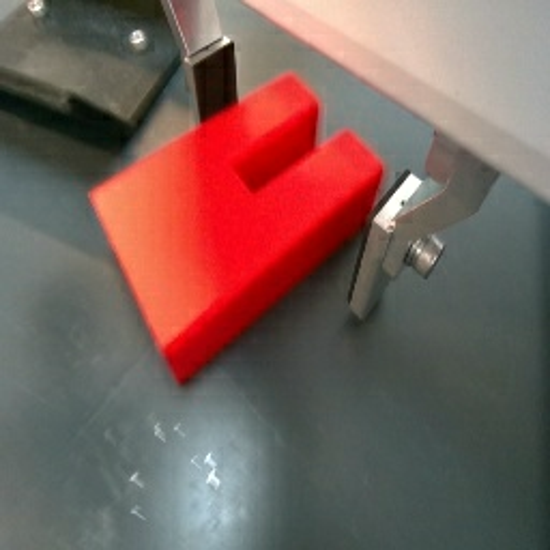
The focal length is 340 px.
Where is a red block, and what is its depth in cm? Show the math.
Pixel: (209, 230)
Opposite edges: (132, 288), (365, 146)
Size in the image = sqrt((365 - 132)^2 + (288 - 146)^2) = 273 px
Actual size ≈ 11.3 cm
Depth = focal length * actual size / size in the image = 340 * 11.3 / 273 = 14.1 cm
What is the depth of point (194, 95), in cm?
16.1
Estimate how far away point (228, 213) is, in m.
0.140
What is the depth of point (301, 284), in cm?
14.0
